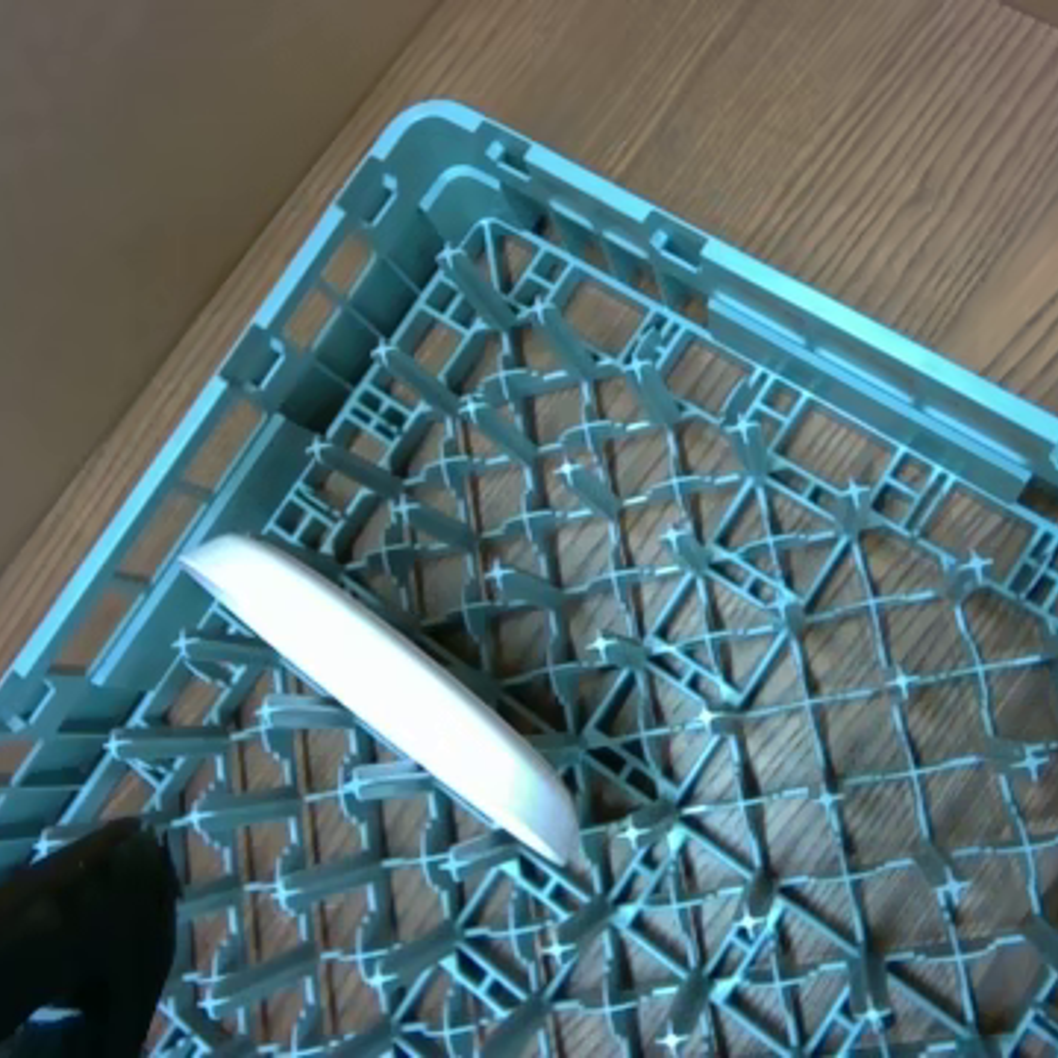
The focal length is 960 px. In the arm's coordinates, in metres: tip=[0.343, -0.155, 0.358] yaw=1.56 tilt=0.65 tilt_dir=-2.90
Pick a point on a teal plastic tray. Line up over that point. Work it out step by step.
Teal plastic tray: at (877, 636)
Spot straight below the gripper: (766, 752)
Offset right in the image ≈ 0.052 m
Offset up in the image ≈ 0.053 m
Image right, in the arm's axes = (cos(yaw), sin(yaw)) = (cos(1.56), sin(1.56)) = (0.011, 1.000)
Image up, in the arm's axes = (-sin(yaw), cos(yaw)) = (-1.000, 0.011)
Move = offset right * image right + offset up * image up = 0.052 * (0.011, 1.000) + 0.053 * (-1.000, 0.011) = (-0.052, 0.053) m
Target = tip + move = (0.343, -0.155) + (-0.052, 0.053) = (0.291, -0.102) m
Distance to move = sqrt((-0.052)^2 + 0.053^2) = 0.074 m
Lined up to begin with (within 0.02 m)? 0.074 >= 0.02, so no
